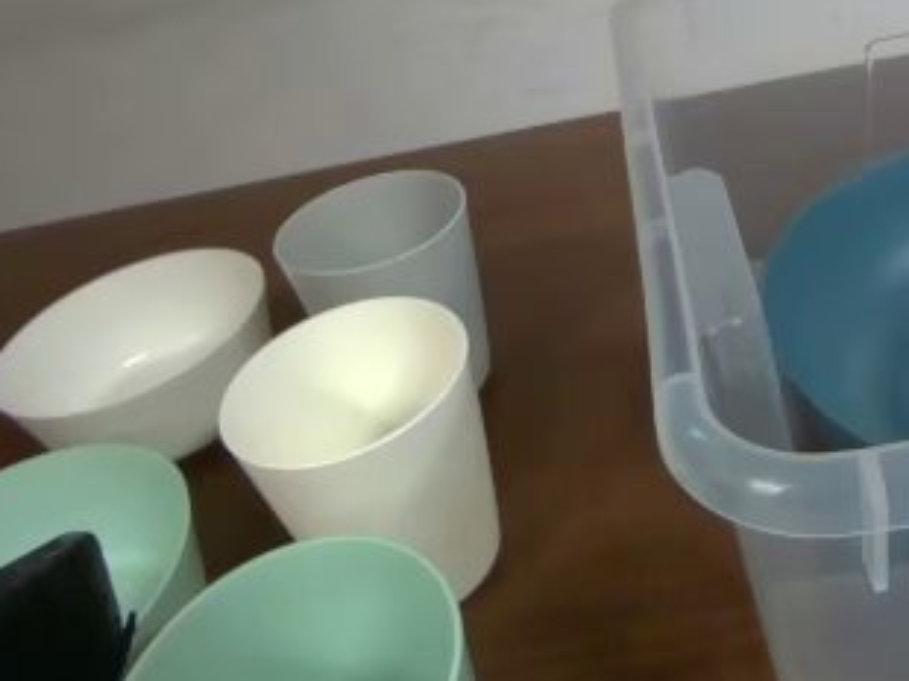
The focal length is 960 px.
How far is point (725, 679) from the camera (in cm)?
27.4
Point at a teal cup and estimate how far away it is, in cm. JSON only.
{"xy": [303, 676], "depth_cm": 23.7}
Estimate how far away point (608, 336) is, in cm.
42.6
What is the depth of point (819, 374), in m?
0.330
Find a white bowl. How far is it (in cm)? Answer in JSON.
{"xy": [115, 371], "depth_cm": 44.9}
